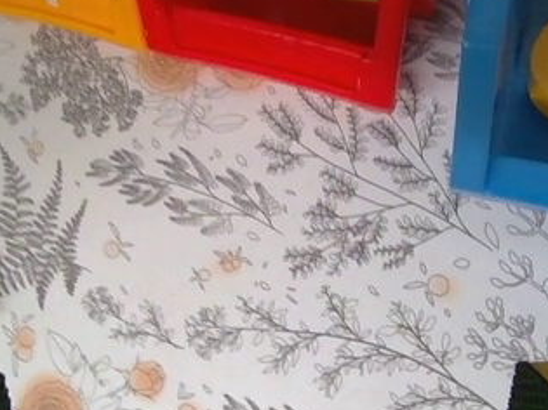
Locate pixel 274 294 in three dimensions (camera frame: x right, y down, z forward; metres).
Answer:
(0.000, 0.041, 0.319)

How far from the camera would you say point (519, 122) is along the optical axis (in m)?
0.286

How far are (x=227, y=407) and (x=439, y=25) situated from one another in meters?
0.200

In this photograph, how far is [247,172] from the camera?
328 millimetres

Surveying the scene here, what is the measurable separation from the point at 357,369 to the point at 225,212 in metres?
0.094

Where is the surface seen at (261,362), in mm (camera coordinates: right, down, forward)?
(-6, 71, 318)

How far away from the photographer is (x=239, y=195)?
0.328 meters

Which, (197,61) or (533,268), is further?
(197,61)

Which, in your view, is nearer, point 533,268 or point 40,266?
point 533,268

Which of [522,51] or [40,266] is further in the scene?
[40,266]

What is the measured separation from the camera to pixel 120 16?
30.7cm

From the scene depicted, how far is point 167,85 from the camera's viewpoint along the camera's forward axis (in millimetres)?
344

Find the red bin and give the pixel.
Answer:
(265, 37)

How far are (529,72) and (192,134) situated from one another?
0.160 metres

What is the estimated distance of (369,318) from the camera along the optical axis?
0.305 meters

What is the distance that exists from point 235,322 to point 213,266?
1.11 inches

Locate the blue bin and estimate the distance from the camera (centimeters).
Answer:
(493, 54), 19.1 centimeters

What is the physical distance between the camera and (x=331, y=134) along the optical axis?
317mm

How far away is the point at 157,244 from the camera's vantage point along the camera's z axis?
1.111 ft
